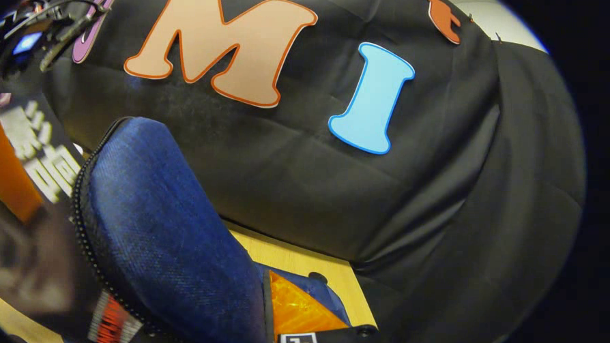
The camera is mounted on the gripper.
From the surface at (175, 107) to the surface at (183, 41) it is 17.5 centimeters.
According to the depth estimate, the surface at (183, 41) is 33.6 centimeters from the camera.
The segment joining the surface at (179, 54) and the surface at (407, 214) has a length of 75.3 centimeters.
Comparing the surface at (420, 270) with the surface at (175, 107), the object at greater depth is the surface at (420, 270).
